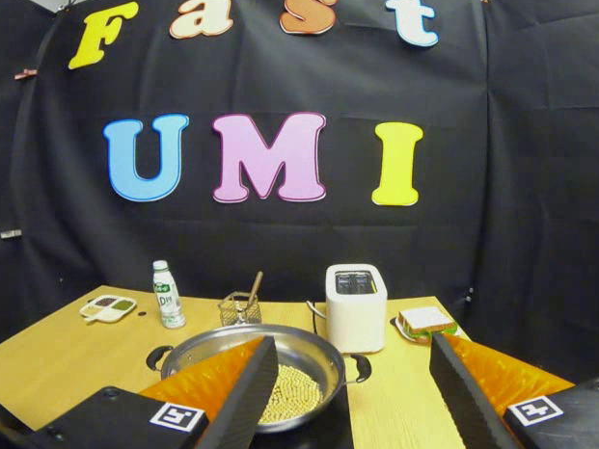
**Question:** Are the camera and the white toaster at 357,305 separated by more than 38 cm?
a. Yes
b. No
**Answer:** a.

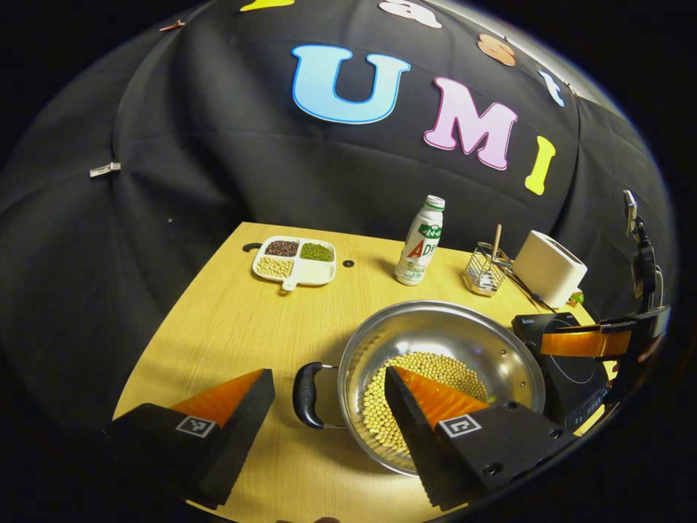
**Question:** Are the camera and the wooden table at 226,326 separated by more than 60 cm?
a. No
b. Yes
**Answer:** a.

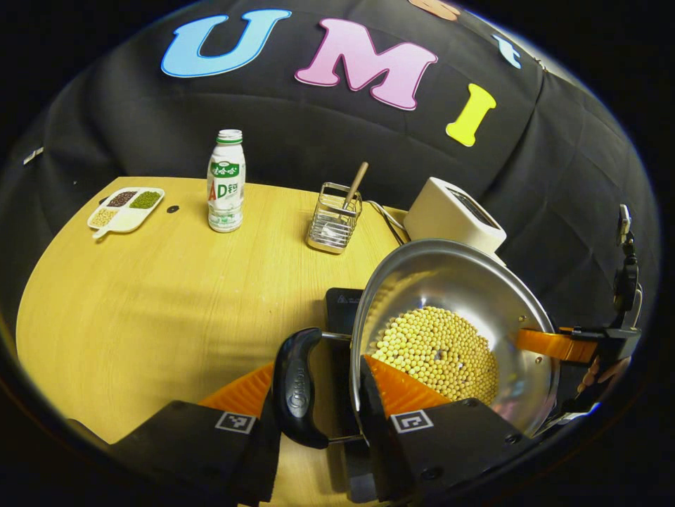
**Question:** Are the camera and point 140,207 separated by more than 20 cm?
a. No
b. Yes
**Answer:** b.

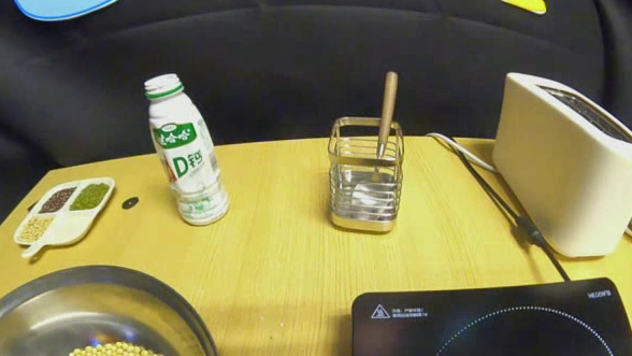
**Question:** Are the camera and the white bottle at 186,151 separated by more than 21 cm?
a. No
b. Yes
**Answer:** b.

